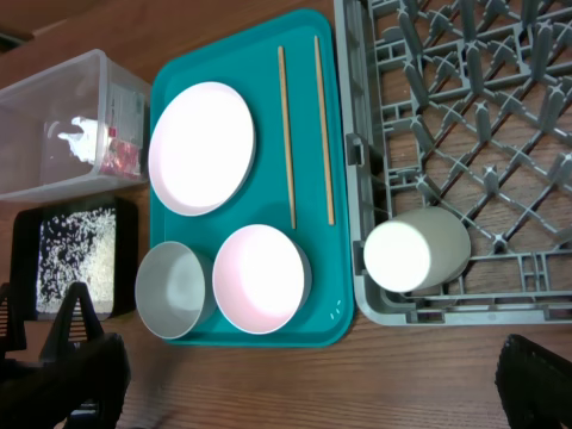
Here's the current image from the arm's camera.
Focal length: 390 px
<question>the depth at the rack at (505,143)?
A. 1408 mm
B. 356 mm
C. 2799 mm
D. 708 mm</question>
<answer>B</answer>
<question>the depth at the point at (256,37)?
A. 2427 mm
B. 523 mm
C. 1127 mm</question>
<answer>B</answer>
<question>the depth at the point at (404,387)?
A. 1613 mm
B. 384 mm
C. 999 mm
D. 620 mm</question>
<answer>B</answer>
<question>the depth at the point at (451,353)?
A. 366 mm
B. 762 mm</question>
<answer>A</answer>
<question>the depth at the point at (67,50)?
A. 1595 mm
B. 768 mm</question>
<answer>B</answer>
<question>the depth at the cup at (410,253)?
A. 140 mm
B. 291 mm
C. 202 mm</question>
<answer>B</answer>
